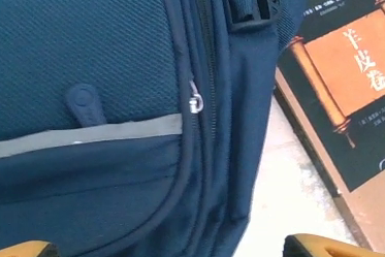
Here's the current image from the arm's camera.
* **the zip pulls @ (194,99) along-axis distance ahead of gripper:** 11 centimeters
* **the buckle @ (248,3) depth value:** 23 centimeters
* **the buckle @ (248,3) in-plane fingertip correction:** 5 centimeters to the right; 2 centimeters up
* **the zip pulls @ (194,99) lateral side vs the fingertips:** Right
